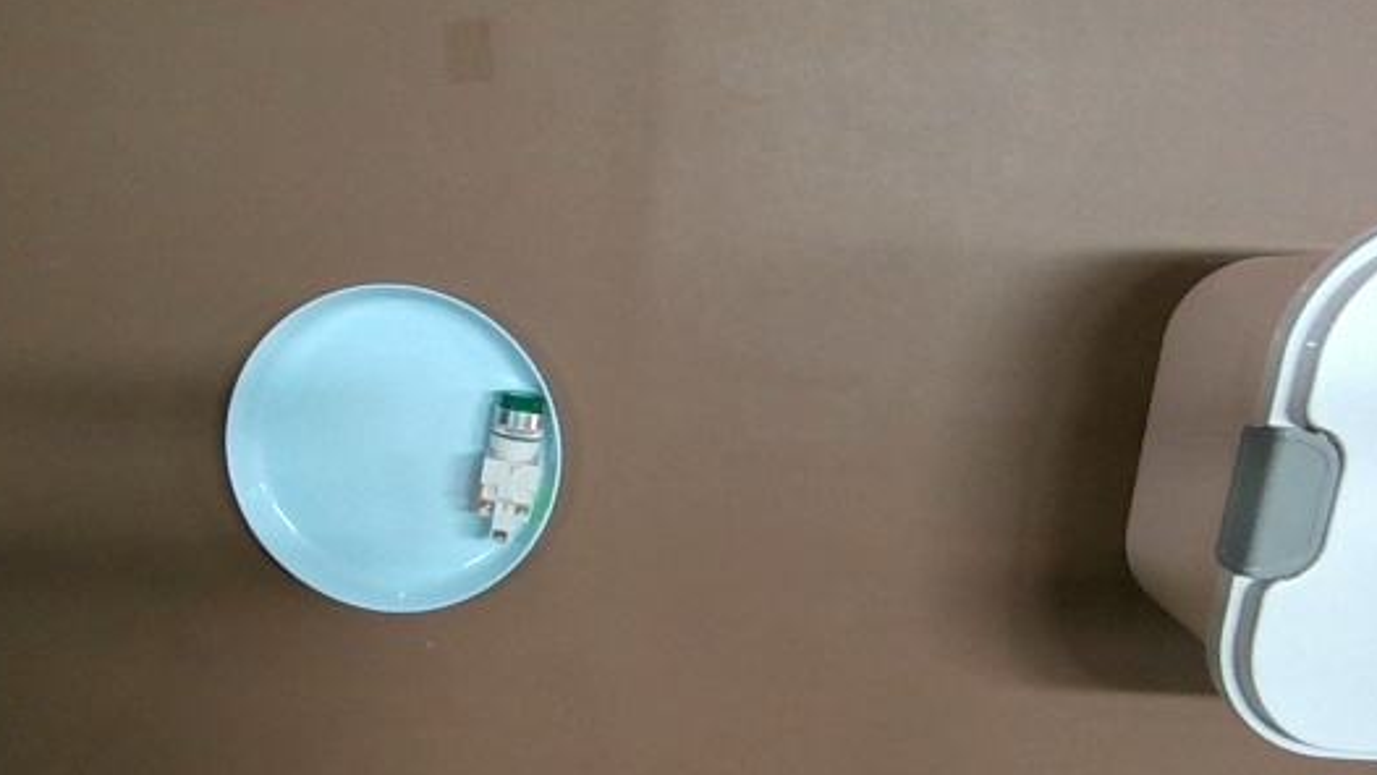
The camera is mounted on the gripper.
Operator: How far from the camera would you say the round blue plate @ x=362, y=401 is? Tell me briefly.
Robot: The range from the camera to the round blue plate @ x=362, y=401 is 0.566 metres.
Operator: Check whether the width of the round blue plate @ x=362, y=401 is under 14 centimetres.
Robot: no
